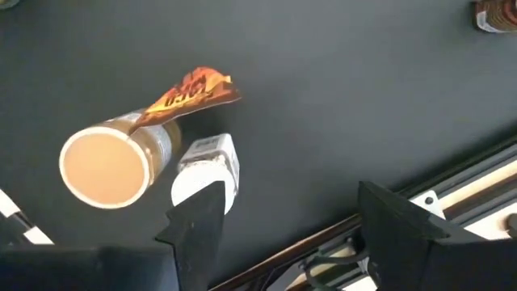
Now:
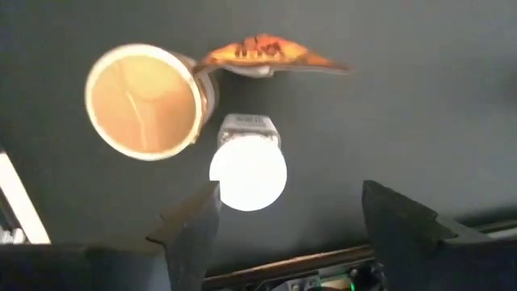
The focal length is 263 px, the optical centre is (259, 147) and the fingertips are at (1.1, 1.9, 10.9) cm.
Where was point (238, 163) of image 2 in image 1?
[193, 188]
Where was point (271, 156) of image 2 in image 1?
[216, 175]
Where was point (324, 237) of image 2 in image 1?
[320, 215]
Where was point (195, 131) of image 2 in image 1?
[146, 178]
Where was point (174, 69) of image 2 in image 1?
[111, 135]
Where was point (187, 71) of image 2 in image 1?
[123, 134]
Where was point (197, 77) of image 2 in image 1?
[137, 133]
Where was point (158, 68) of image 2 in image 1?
[102, 139]
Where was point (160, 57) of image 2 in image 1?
[100, 131]
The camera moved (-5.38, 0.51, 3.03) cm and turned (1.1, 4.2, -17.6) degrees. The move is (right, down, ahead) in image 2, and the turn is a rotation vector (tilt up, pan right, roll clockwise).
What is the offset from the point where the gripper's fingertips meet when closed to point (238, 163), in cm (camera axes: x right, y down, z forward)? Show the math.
Same point in image 1: (193, 188)
Lens distortion: small
Corrected for the turn = (193, 188) rotated by (-1.1, -4.2, 17.6) degrees = (162, 169)
Parallax in x = 162 - 238 = -76 px
Pixels from centre = 162 - 259 = -97 px
Depth = (focal length * move right - pixels from centre * move ahead) / parallax = (263 * (-5.38) - (-97) * 3.03) / (-76) = (-1414.94 - (-293.91)) / (-76) = -1121.03 / (-76) = 14.8 cm
Right of the camera = (x - centre x) * depth / focal length = (238 - 259) * 14.8 / 263 = -1.2 cm
Down from the camera = (y - centre y) * depth / focal length = (163 - 147) * 14.8 / 263 = 0.9 cm
Offset = (right, down, depth) - fingertips = (-1.2, 0.9, 14.8) - (1.1, 1.9, 10.9) = (-2.3, -1.0, 3.9) cm
Between the fingers? no
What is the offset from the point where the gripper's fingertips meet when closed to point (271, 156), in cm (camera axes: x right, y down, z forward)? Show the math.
Same point in image 1: (216, 175)
Lens distortion: small
Corrected for the turn = (216, 175) rotated by (-1.1, -4.2, 17.6) degrees = (189, 163)
Parallax in x = 189 - 271 = -82 px
Pixels from centre = 189 - 259 = -70 px
Depth = (focal length * move right - pixels from centre * move ahead) / parallax = (263 * (-5.38) - (-70) * 3.03) / (-82) = (-1414.94 - (-212.1)) / (-82) = -1202.84 / (-82) = 14.7 cm
Right of the camera = (x - centre x) * depth / focal length = (271 - 259) * 14.7 / 263 = 0.7 cm
Down from the camera = (y - centre y) * depth / focal length = (156 - 147) * 14.7 / 263 = 0.5 cm
Offset = (right, down, depth) - fingertips = (0.7, 0.5, 14.7) - (1.1, 1.9, 10.9) = (-0.4, -1.4, 3.8) cm
Between the fingers? no
